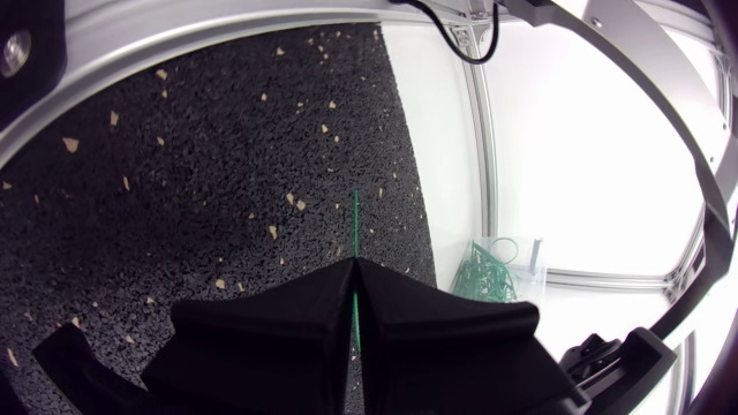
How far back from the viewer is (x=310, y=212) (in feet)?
0.497

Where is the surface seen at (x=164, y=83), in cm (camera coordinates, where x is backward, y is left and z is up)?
(-7.8, 7.9, 4.6)

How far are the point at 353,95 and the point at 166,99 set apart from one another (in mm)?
125

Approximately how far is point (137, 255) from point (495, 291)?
479 mm

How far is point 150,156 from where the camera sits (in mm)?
78

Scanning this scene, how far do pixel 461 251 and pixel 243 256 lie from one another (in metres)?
0.467

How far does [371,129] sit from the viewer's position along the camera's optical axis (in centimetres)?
19.5

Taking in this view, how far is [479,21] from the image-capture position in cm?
38.4

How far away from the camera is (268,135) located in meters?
0.124

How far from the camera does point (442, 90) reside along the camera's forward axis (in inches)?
14.19

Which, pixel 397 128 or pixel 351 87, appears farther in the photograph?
pixel 397 128

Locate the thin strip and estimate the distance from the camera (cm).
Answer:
(355, 233), 18.4 cm

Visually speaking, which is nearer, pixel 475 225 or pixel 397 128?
pixel 397 128

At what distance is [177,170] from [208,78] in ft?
0.140

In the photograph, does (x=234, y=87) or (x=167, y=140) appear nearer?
(x=167, y=140)

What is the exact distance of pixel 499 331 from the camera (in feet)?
0.118

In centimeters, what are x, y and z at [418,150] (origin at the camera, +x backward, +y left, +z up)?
(-29.2, -6.8, 5.0)

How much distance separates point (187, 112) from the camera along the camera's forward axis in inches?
3.52
